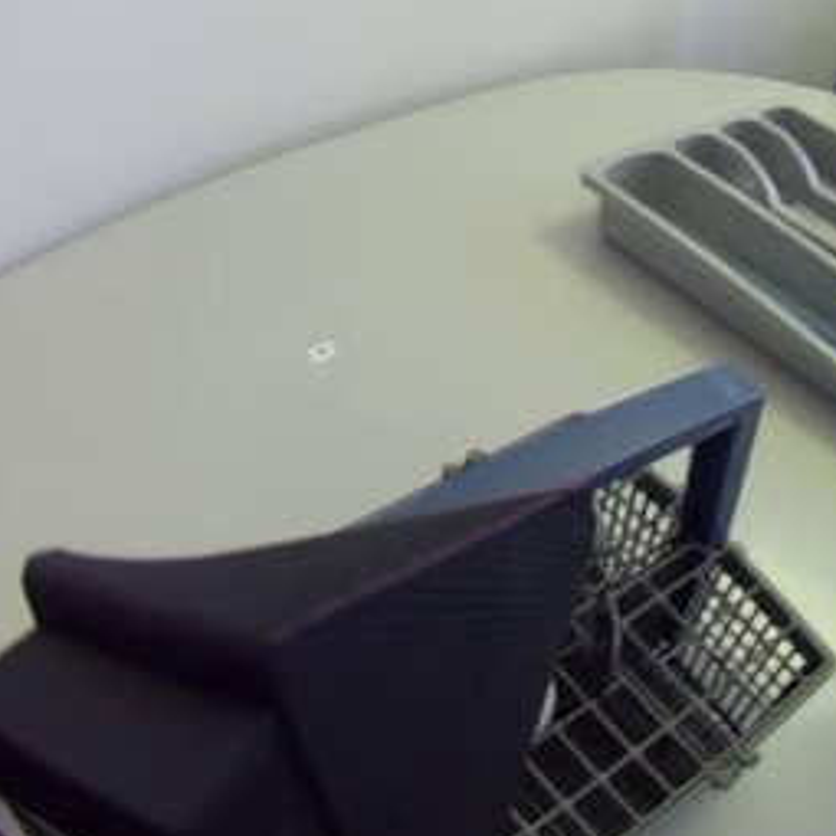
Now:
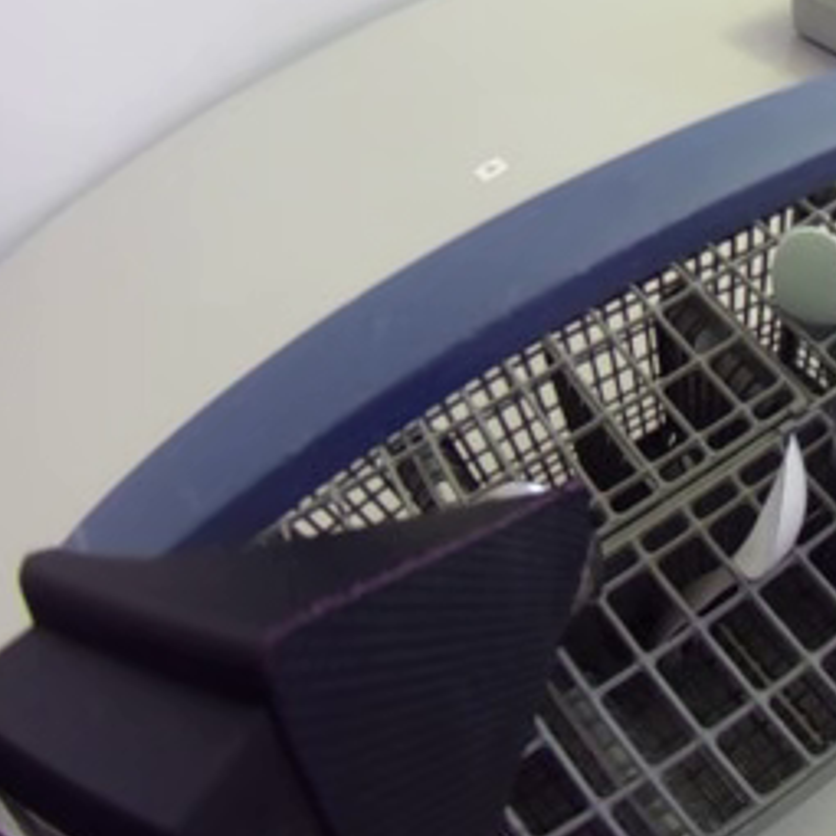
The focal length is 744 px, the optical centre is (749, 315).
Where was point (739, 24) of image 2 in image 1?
[551, 222]
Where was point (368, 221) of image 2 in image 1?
[211, 388]
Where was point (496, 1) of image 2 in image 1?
[336, 172]
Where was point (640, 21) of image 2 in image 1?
[462, 211]
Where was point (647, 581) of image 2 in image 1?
hidden
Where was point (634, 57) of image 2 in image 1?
[453, 249]
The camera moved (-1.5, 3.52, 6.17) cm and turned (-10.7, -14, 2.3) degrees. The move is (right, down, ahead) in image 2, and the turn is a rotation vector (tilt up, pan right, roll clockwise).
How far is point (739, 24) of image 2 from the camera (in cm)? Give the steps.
In image 1: (551, 222)
Lens distortion: too large to triangulate
Depth by eye ≈ 53.3 cm
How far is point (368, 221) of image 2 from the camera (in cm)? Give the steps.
In image 1: (211, 388)
Lens distortion: too large to triangulate
Depth by eye ≈ 39.3 cm
